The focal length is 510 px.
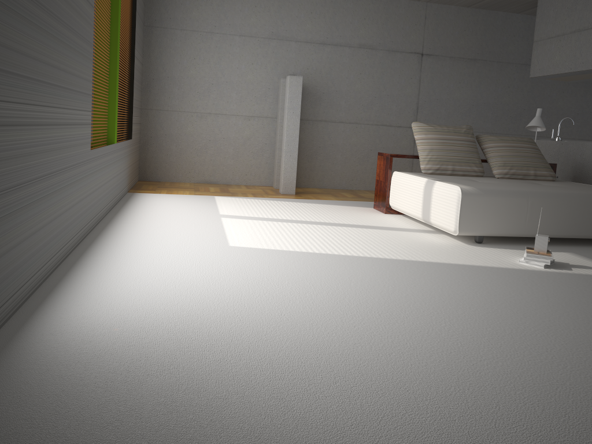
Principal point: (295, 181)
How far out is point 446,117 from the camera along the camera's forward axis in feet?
28.5

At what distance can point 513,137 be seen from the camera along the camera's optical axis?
624 centimetres

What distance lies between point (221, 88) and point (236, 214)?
314 centimetres

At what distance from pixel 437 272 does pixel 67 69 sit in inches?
109

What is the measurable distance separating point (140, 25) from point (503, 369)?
654 cm

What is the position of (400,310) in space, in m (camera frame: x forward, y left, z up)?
(2.75, -0.56, -0.69)

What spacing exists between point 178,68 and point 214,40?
689 mm

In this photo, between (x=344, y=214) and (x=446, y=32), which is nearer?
(x=344, y=214)

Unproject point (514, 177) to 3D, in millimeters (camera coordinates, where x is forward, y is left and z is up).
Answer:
(5891, -2516, 45)

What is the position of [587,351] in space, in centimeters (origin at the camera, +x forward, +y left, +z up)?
(235, -134, -78)

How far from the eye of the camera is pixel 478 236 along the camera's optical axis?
184 inches

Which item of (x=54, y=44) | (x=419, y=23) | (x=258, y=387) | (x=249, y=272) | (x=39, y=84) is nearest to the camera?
(x=258, y=387)

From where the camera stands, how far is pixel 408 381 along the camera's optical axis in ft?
6.38

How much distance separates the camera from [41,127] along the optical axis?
2.64 meters

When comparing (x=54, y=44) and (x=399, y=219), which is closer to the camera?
(x=54, y=44)

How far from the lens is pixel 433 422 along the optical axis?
1675 mm

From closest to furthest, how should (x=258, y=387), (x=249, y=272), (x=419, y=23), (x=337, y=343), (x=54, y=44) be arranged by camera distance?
(x=258, y=387), (x=337, y=343), (x=54, y=44), (x=249, y=272), (x=419, y=23)

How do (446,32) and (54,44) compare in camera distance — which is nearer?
(54,44)

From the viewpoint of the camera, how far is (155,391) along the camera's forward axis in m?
1.76

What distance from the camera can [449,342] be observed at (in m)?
2.35

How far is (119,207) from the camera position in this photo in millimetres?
5353

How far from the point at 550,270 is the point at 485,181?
1.73 meters

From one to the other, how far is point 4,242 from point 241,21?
6291mm
